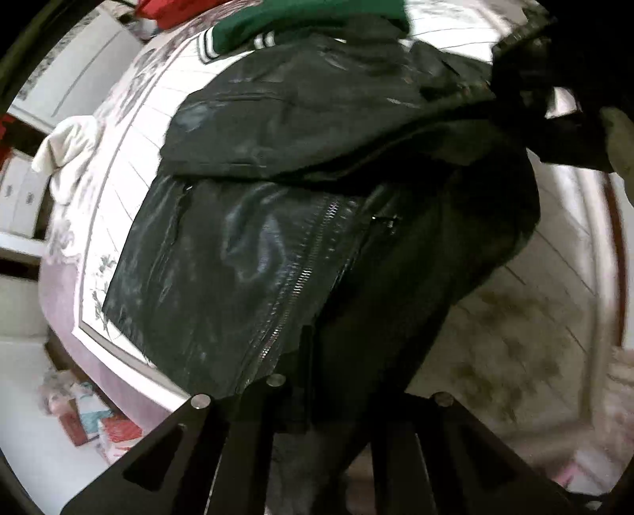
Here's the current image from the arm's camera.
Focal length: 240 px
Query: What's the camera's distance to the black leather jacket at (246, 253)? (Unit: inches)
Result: 7.8 inches.
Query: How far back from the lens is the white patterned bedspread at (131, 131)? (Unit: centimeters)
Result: 34.2 centimeters.
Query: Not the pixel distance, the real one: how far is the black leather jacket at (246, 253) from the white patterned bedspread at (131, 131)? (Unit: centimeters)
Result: 46.4 centimeters.
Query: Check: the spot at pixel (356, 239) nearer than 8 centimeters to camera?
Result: No.
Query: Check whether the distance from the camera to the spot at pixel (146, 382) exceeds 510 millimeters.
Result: No.
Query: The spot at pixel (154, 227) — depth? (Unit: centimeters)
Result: 24.8 centimeters.
